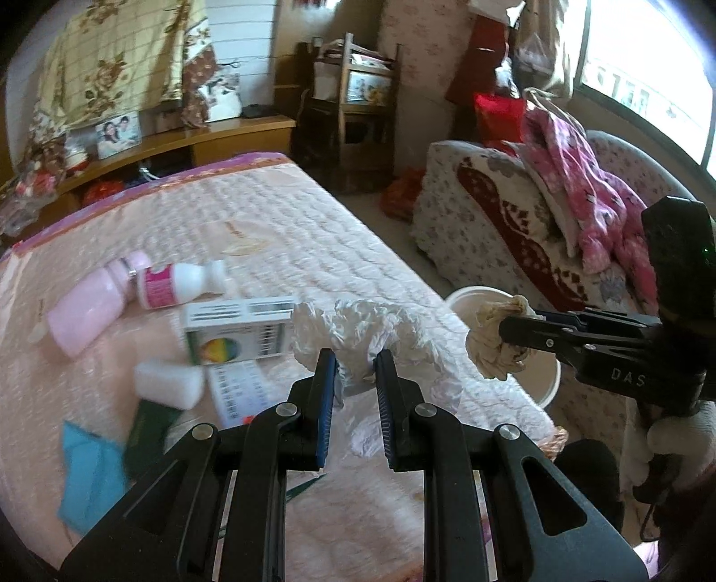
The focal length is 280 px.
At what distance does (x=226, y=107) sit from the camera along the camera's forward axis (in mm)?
1307

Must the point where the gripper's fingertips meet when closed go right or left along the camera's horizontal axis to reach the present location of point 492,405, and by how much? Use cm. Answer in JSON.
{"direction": "right", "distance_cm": 16.2}

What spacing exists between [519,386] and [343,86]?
5.196 feet

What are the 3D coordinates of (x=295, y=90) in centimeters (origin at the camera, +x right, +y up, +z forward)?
(-39.3, 139.8, 149.0)

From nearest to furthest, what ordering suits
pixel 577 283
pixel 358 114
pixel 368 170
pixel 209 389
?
pixel 209 389 < pixel 577 283 < pixel 358 114 < pixel 368 170

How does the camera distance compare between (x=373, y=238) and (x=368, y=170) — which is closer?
(x=373, y=238)

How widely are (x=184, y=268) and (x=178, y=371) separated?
0.150 metres

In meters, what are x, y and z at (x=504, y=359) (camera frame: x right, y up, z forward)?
(0.102, -0.044, 0.164)

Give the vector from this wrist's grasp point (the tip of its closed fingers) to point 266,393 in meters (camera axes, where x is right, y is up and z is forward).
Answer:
(-0.081, -0.059, 0.111)

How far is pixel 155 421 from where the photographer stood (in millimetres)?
190

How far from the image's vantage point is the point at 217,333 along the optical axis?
22.0cm

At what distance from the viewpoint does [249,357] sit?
257mm

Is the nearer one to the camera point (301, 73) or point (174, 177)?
point (174, 177)

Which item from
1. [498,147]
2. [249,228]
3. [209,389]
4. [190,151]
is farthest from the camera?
[190,151]

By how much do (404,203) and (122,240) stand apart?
4.315ft

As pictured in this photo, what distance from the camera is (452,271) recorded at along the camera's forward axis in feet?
3.562

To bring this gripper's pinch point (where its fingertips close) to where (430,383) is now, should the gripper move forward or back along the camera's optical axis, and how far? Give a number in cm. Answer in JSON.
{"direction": "forward", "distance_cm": 2.2}

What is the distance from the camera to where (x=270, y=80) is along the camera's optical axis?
138.3 cm

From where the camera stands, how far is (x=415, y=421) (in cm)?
7.5

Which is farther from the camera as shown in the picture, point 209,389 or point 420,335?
point 209,389

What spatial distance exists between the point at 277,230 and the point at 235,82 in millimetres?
1569

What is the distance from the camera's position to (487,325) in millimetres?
176

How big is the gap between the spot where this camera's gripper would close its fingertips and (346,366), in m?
0.007

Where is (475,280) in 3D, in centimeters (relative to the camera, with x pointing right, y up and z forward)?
(46.4, 5.3, 97.5)

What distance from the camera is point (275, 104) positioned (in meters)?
1.498

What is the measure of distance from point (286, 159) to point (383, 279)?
1.758 feet

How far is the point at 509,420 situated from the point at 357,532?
0.669 ft
